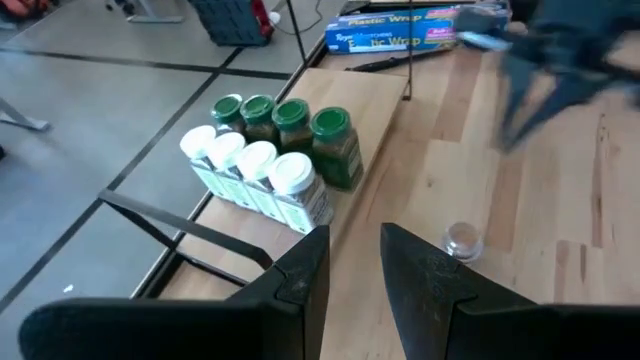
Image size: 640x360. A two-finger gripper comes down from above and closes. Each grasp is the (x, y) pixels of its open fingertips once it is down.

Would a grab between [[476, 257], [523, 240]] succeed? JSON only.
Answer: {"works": false, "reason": "finger_hits_object"}

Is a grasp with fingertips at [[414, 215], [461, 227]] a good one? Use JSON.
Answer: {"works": false, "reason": "finger_hits_object"}

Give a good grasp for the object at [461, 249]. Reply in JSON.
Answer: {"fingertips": [[432, 240], [489, 257]]}

